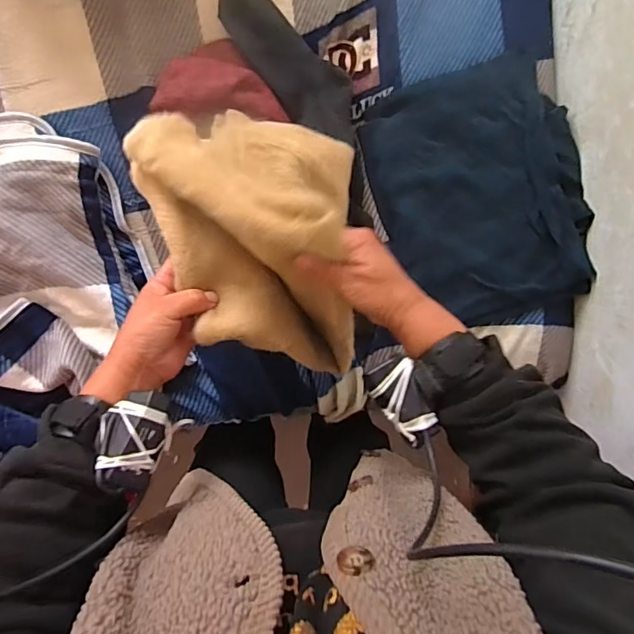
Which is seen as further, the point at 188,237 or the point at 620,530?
the point at 188,237

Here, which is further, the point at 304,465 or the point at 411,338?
the point at 304,465

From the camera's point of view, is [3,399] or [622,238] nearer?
[622,238]

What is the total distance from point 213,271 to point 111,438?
0.518 feet

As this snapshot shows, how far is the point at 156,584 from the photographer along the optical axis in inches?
11.46

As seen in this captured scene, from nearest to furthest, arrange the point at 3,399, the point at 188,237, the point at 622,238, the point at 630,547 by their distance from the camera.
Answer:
the point at 630,547
the point at 188,237
the point at 622,238
the point at 3,399

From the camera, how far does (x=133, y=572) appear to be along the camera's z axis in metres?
0.318

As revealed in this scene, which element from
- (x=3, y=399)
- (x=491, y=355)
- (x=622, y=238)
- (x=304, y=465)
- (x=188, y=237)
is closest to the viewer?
(x=491, y=355)

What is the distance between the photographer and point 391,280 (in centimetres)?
39.6

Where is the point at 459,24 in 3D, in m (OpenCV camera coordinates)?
(0.188, -0.385, 0.650)

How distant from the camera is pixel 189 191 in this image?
1.292ft

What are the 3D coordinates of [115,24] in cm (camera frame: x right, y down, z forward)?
(-25.5, -37.0, 62.5)

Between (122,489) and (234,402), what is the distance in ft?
1.240

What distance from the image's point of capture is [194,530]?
0.328 m

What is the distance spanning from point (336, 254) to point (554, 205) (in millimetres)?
418

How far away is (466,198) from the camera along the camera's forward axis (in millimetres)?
668

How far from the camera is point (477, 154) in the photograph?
659 mm

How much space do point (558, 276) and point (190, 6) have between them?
1.987ft

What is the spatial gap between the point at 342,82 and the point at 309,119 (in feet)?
0.206

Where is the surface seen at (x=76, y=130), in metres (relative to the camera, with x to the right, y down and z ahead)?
(-0.313, -0.243, 0.644)

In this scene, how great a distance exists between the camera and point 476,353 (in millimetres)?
385

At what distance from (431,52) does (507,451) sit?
0.537 metres

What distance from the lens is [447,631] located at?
24.3cm
